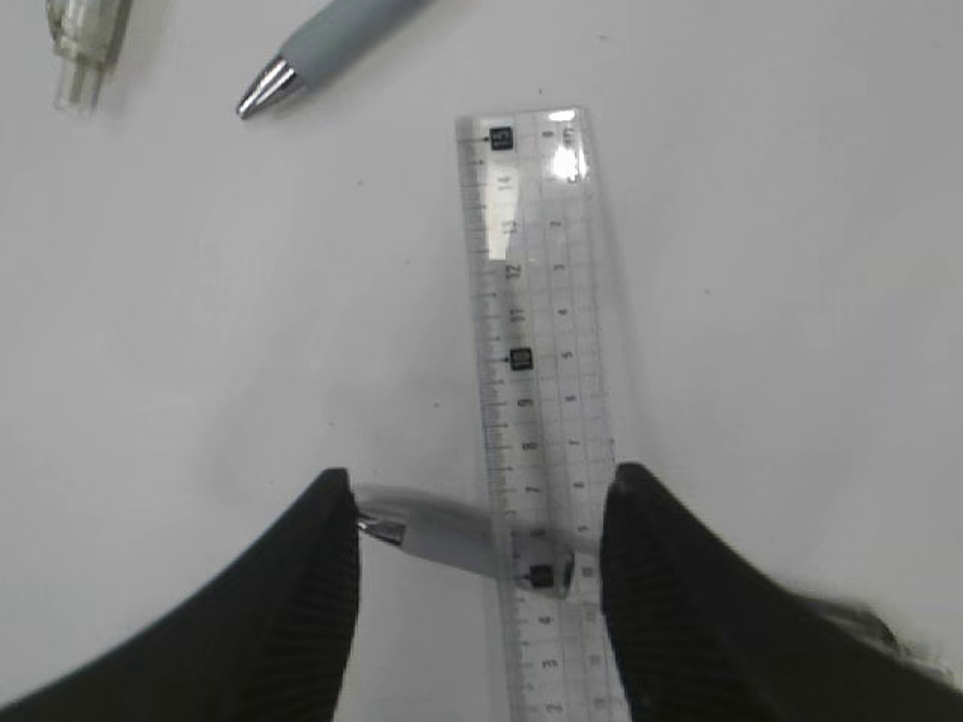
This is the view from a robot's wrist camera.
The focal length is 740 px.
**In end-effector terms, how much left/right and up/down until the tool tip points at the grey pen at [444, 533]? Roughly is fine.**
left 0.01 m, down 0.04 m

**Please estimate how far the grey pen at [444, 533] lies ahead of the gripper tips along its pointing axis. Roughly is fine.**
0.04 m

